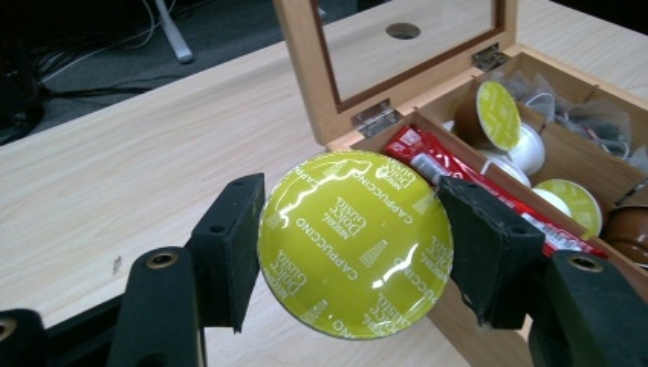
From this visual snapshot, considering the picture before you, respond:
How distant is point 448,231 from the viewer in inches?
3.58

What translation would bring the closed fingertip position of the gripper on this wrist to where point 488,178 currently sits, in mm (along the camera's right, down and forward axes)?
(103, -11, 113)

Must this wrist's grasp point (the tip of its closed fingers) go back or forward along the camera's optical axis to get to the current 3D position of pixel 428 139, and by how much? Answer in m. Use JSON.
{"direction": "forward", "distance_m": 0.120}

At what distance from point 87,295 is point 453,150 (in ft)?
0.979

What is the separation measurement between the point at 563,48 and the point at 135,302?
55.6 cm

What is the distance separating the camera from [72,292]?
25.6cm

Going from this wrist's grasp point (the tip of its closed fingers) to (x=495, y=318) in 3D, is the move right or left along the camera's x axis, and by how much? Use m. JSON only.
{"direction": "right", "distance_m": 0.030}

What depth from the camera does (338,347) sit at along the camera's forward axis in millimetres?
225

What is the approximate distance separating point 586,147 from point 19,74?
1926mm

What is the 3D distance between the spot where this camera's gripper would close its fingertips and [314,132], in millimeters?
141

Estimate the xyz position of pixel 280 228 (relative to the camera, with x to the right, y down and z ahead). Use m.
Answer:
(-0.012, 0.012, 0.089)

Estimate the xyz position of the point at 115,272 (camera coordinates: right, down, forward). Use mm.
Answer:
(-168, 72, 264)

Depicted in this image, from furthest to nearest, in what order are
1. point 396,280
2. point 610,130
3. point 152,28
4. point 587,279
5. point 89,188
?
point 152,28, point 89,188, point 610,130, point 396,280, point 587,279

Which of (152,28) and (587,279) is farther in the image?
(152,28)

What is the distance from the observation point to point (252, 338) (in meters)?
0.230

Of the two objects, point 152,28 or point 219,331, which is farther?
point 152,28

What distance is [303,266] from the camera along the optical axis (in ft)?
0.277

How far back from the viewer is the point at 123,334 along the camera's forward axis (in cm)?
4.9

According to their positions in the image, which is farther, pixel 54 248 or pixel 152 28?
pixel 152 28

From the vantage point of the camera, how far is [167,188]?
0.316 m

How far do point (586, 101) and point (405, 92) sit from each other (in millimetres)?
159

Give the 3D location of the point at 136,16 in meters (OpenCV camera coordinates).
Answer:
(-1.112, -0.995, 1.952)

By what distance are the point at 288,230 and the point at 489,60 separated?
29.5 cm

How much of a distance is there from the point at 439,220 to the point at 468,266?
0.014 metres

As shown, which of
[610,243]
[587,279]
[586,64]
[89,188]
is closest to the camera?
[587,279]

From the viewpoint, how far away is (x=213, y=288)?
7.2cm

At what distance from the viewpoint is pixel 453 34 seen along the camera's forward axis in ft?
0.946
